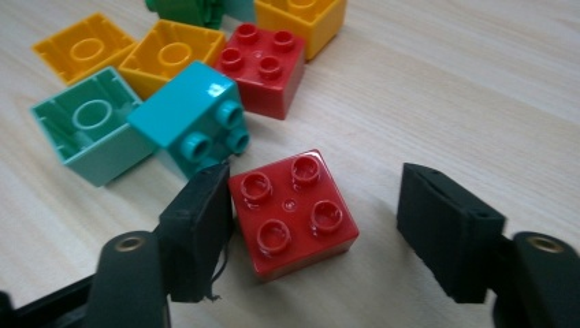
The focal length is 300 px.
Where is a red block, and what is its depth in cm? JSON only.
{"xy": [293, 211], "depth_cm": 9.4}
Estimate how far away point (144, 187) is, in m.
0.115
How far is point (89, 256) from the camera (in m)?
0.103
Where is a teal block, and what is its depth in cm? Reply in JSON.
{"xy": [192, 123], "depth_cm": 8.9}
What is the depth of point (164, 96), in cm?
9.4
